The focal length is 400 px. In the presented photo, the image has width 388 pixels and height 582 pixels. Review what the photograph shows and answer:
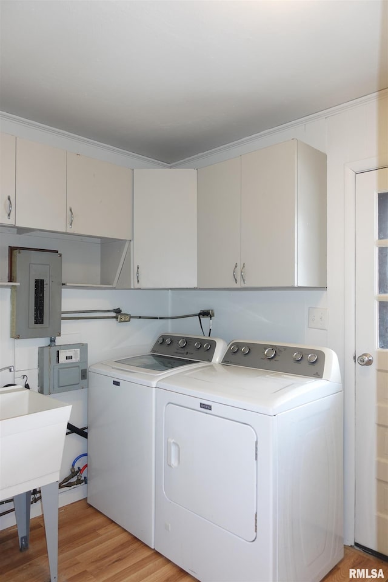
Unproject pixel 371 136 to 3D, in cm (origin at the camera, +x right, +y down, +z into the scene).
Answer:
(96, -84, 218)

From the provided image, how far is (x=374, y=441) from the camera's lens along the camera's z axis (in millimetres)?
2143

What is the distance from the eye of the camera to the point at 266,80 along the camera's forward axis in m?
2.02

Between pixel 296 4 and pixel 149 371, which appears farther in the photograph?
pixel 149 371

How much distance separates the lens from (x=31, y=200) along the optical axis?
219cm

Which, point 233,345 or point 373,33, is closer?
point 373,33

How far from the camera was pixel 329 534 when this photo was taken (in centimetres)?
199

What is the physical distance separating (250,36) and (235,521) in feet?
6.81

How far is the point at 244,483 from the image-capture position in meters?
1.74

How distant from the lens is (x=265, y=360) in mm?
2324

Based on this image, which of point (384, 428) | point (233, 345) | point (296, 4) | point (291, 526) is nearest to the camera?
point (296, 4)

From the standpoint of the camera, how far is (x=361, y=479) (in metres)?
2.18

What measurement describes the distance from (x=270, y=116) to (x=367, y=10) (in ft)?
3.03

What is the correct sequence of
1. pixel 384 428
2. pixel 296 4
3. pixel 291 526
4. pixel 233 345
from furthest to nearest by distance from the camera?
pixel 233 345 > pixel 384 428 > pixel 291 526 > pixel 296 4

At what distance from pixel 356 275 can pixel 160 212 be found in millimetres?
1274

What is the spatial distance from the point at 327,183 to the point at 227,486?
1718 millimetres

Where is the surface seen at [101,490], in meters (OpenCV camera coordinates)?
(-0.58, 1.26, 2.54)

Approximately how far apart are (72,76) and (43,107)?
425 millimetres

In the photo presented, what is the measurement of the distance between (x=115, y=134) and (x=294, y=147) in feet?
4.08

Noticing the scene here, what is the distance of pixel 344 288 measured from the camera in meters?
2.27

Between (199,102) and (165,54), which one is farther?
(199,102)

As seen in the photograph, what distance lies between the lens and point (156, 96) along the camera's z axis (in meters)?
2.16

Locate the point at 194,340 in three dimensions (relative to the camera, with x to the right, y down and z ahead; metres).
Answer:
(0.01, 0.34, 2.73)
